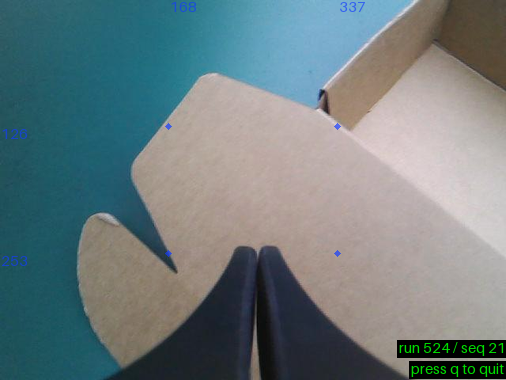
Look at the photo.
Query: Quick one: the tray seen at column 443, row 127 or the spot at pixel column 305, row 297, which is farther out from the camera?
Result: the tray seen at column 443, row 127
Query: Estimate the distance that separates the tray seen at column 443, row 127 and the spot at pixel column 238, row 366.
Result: about 39.7 centimetres
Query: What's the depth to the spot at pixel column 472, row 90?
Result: about 41.0 centimetres
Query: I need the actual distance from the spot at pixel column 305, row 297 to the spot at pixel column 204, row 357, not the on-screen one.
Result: about 3.2 centimetres
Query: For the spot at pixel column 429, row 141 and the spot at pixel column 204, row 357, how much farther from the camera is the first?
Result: about 33.0 centimetres
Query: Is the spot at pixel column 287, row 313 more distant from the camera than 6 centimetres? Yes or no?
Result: yes
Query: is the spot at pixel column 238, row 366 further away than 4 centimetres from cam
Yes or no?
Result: yes
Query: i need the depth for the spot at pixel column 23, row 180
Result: about 40.4 centimetres
